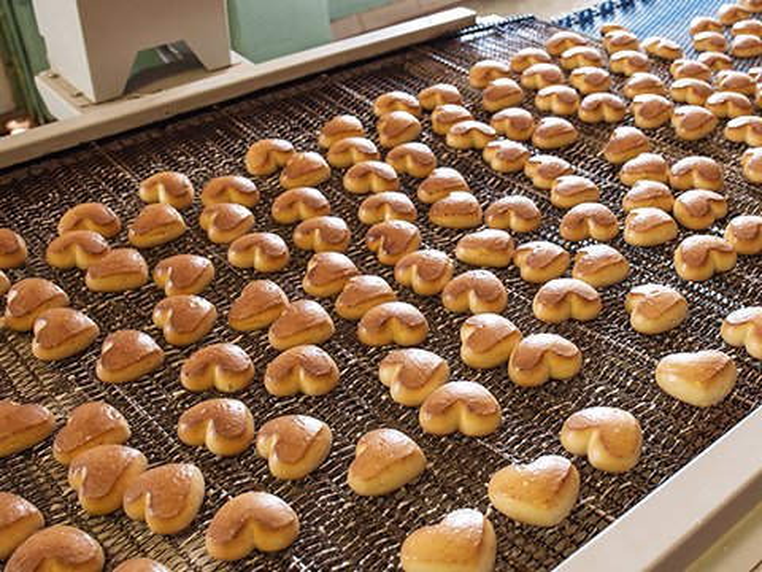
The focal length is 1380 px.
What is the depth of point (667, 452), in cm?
92.5
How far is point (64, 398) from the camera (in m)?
1.00
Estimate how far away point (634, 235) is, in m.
1.14
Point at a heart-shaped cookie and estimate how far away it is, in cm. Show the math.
Position in the image: (251, 526)
Edge pixels: (207, 539), (296, 514)
Size in pixels = √((296 − 207)² + (539 − 514)²) = 92 px
True size ≈ 5.8 cm
Depth = focal length × true size ÷ size in pixels = 1380 × 5.8 ÷ 92 = 87.0 cm
